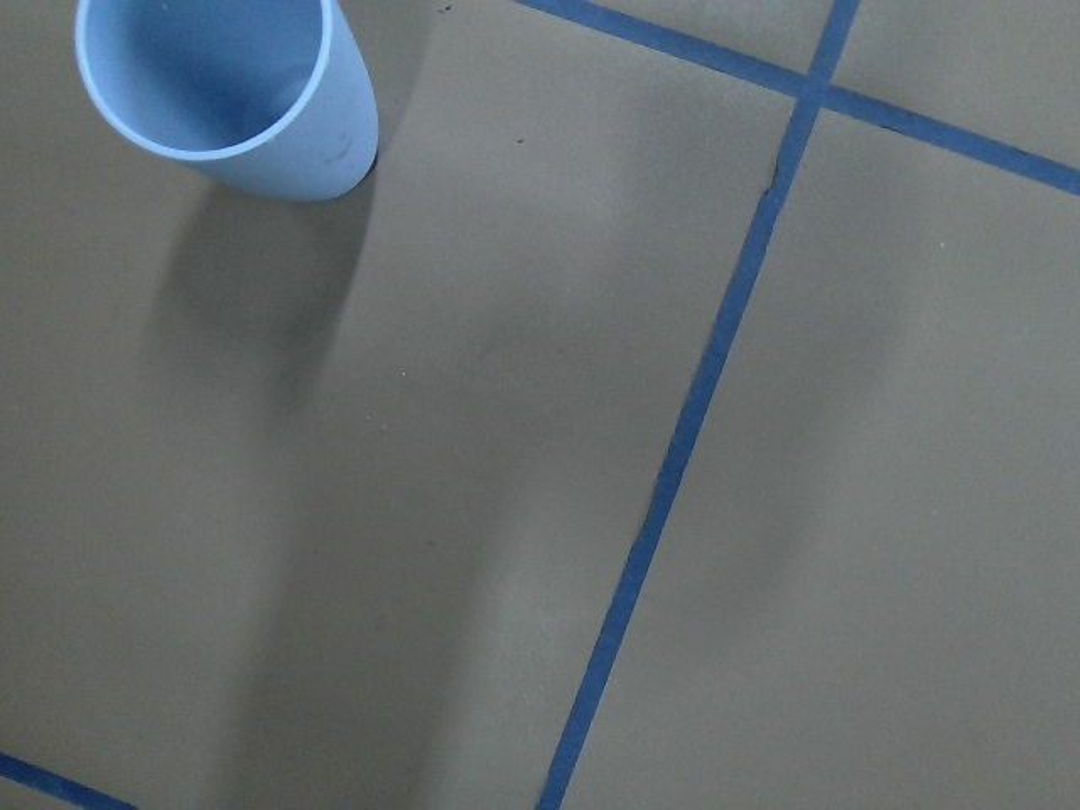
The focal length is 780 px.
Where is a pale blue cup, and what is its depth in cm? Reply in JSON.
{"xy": [248, 91], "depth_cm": 32.2}
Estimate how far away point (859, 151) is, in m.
0.326
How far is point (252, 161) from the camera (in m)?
0.240
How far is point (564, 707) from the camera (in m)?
0.335
